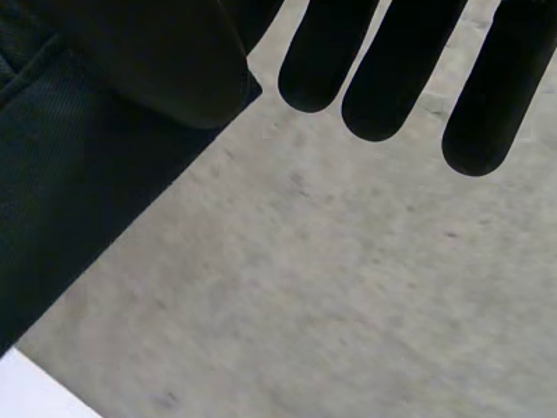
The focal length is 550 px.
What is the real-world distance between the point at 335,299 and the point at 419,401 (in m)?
0.155

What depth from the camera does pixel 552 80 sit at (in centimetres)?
63.1

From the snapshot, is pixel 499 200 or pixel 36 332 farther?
pixel 36 332

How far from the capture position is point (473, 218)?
2.144 feet

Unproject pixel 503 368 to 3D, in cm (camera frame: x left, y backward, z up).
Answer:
(-26.4, -65.2, -18.6)

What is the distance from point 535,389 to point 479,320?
0.322 ft

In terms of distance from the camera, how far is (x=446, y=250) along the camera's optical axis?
662mm

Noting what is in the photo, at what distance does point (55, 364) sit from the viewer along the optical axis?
2.559ft

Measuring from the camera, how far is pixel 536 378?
0.644 m

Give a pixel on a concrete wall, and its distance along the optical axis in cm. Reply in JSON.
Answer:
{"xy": [489, 313], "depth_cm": 65.3}

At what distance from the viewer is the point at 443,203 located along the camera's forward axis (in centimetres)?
66.1

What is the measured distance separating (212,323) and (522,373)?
14.99 inches

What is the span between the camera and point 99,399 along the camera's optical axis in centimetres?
76.6

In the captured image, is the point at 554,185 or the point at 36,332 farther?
the point at 36,332

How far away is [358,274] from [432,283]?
8.9 cm

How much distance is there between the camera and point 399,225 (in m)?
0.673

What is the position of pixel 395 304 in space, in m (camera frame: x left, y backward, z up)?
(-0.143, -0.677, -0.114)
